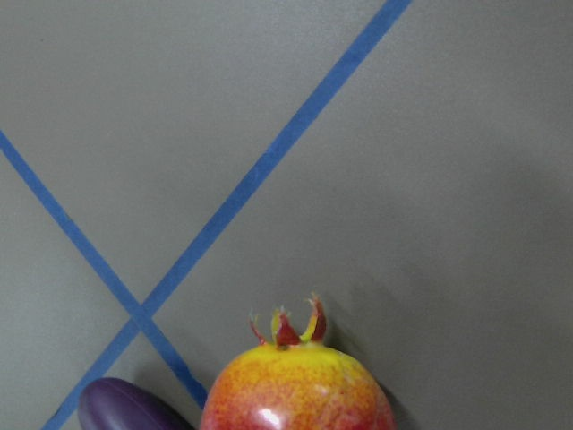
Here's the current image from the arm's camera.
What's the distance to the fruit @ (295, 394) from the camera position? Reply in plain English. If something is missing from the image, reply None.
Roughly 139 mm.
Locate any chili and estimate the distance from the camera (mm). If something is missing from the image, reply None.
None
